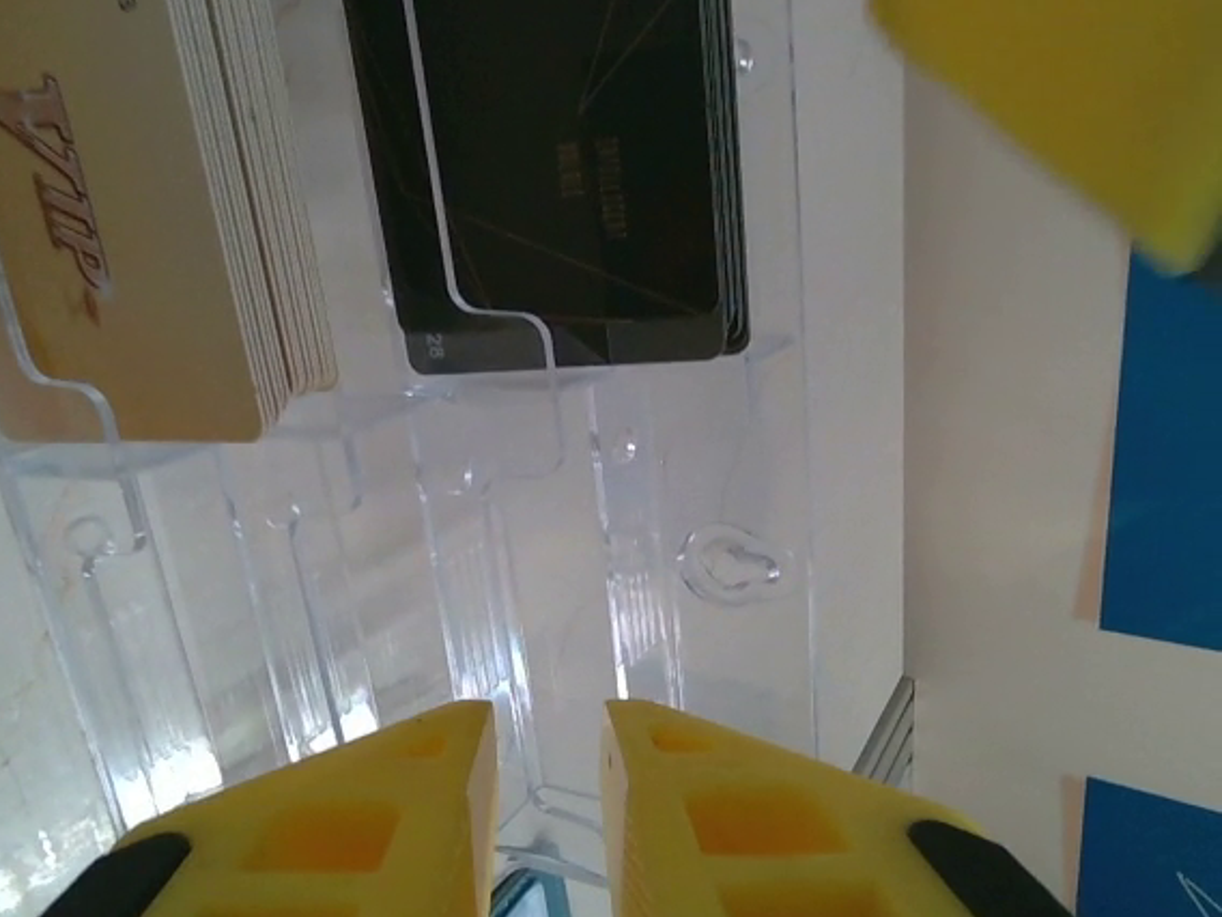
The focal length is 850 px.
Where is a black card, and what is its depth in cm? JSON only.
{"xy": [573, 26], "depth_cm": 12.5}
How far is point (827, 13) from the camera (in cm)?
42.1
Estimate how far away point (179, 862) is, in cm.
6.0
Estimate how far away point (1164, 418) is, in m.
0.55
